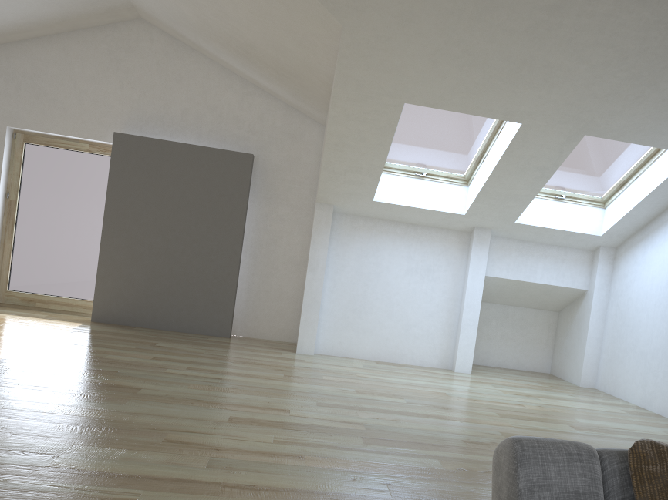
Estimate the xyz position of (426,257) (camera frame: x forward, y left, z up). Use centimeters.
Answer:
(802, -109, -9)

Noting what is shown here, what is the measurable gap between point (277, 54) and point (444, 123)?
1.75m

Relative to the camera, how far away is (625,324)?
7.45 m

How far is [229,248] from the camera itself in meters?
8.45

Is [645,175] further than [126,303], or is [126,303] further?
[126,303]

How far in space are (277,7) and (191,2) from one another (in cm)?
162

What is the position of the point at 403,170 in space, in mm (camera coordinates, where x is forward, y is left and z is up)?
(7634, -777, 877)

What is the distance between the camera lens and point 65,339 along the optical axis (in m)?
6.70

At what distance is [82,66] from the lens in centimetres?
873

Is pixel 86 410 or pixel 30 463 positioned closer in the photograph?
pixel 30 463

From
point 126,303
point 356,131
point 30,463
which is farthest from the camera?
point 126,303

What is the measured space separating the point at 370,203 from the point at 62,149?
13.0 feet

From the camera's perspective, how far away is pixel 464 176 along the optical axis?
25.0 ft

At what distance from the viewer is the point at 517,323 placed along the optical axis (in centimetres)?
891

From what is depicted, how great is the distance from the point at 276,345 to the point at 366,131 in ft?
10.1

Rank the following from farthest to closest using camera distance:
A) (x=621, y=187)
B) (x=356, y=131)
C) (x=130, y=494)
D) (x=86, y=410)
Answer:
(x=621, y=187)
(x=356, y=131)
(x=86, y=410)
(x=130, y=494)

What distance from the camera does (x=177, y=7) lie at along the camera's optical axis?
7.32 meters

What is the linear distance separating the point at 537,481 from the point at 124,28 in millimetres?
8546

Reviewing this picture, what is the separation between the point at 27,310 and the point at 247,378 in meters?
4.24

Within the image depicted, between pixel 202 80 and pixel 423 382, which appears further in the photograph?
pixel 202 80

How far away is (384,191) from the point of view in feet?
25.0

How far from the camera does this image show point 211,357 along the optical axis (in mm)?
6694

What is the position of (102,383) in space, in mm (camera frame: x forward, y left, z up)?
(4856, 1595, -928)
